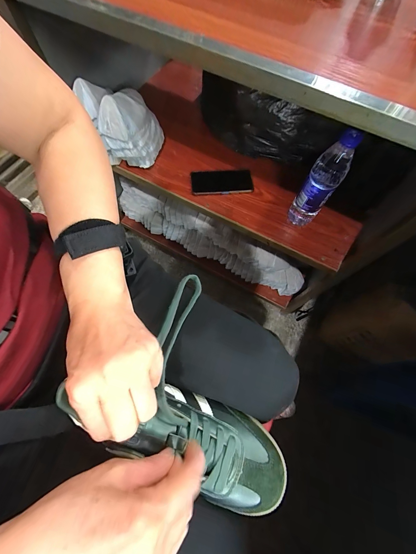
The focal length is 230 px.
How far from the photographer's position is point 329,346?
0.86 meters

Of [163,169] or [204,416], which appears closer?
[204,416]

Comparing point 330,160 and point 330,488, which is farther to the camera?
point 330,488

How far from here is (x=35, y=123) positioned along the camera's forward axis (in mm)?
200

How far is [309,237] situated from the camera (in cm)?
58.6

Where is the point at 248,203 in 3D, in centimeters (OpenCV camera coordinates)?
(10.6, -19.2, 61.4)

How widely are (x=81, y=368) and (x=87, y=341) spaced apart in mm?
23

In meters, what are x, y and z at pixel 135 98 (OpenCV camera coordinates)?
(-0.171, -0.422, 0.551)

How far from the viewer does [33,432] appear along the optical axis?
0.23 metres

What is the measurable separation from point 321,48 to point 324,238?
14.33 inches

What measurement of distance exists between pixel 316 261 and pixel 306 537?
1018 mm

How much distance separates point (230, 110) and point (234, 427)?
27.37 inches

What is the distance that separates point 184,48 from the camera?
31.1cm

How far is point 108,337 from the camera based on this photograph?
182 mm

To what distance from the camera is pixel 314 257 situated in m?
0.55

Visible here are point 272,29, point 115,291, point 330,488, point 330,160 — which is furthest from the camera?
point 330,488

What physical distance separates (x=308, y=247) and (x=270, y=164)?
0.28 meters

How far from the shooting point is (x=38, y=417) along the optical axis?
0.23 meters

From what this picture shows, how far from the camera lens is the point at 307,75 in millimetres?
290

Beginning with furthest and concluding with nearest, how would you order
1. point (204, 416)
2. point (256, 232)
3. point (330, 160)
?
point (256, 232), point (330, 160), point (204, 416)

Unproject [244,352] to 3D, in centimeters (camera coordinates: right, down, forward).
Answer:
(3.9, 8.1, 25.0)

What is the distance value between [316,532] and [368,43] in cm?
136.6

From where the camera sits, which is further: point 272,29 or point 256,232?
point 256,232
